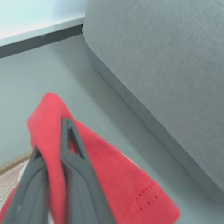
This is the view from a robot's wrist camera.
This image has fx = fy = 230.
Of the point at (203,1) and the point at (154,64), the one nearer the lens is the point at (203,1).
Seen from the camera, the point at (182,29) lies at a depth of 372 millimetres.
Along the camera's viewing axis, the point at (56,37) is 640 millimetres out.
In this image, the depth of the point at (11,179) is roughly 316 millimetres.
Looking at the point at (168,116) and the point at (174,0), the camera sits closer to the point at (174,0).
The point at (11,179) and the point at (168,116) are 295 millimetres apart.
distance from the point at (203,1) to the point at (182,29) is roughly 45 millimetres
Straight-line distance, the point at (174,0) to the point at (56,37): 376 millimetres.
